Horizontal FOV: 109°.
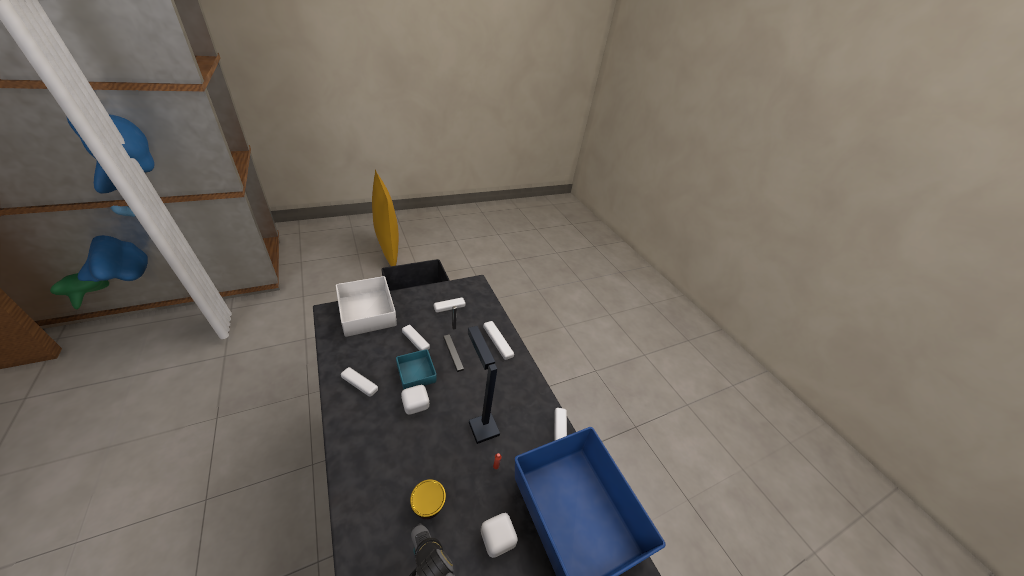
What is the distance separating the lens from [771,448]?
232.0 centimetres

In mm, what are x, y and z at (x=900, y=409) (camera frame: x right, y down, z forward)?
(2253, 705, 2146)

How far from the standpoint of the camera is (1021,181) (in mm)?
1625

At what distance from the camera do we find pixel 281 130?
305.2cm

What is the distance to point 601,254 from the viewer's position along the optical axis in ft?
12.309

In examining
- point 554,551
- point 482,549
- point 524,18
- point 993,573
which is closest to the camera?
point 554,551

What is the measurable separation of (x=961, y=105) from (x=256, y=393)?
154.63 inches

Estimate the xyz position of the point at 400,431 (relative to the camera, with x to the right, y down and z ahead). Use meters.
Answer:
(-0.395, 0.508, 1.310)

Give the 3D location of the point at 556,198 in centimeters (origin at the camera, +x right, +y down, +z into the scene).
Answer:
(55.1, -110.7, 457.9)

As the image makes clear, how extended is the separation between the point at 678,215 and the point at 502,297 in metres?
1.739

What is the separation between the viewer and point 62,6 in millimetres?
1576

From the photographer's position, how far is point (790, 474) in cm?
220.4

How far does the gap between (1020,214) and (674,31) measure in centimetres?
241.3

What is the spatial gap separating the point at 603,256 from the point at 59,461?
3844 mm

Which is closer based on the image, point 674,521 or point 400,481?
point 400,481

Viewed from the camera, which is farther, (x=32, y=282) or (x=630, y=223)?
(x=630, y=223)

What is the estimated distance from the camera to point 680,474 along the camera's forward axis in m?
2.121

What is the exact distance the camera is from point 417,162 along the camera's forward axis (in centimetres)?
369.2

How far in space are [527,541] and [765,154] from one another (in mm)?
2795

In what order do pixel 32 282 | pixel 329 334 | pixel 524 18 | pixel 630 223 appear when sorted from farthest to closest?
pixel 630 223 → pixel 524 18 → pixel 32 282 → pixel 329 334

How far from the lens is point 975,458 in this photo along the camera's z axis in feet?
6.261

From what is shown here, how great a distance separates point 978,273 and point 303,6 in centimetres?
429.0

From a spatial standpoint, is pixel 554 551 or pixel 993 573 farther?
pixel 993 573
